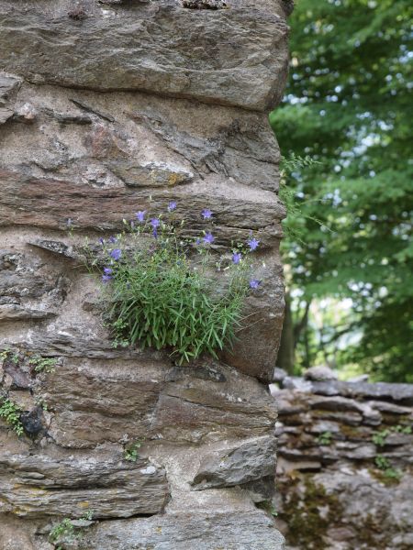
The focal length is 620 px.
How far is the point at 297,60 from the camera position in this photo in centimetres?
841

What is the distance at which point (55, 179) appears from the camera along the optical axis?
2.37m

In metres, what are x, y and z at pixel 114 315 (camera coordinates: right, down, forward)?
(-0.35, 0.15, 2.33)

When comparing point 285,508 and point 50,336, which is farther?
point 285,508

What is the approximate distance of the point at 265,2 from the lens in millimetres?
2695

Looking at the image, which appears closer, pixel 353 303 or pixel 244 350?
pixel 244 350

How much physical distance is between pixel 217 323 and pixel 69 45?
124 centimetres

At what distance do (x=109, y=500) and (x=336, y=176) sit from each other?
5.67m

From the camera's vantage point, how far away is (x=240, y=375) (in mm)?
2496

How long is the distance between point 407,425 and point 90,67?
12.9 ft

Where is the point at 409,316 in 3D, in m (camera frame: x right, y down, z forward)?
(2.71, 0.56, 8.22)

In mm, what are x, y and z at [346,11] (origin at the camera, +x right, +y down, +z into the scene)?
(1730, -3262, 7621)

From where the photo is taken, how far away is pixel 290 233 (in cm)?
335

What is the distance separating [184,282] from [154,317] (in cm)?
17

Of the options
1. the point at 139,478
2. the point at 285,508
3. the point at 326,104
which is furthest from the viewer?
the point at 326,104

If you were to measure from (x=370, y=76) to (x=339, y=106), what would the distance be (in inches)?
40.7

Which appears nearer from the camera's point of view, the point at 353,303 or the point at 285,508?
the point at 285,508

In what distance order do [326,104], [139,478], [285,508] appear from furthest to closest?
[326,104] > [285,508] > [139,478]

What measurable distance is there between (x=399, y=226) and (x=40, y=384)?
6751 mm

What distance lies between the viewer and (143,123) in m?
2.54

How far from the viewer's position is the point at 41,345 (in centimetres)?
225

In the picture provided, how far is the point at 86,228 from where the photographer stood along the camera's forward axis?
7.82 ft

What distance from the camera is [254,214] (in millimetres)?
2512
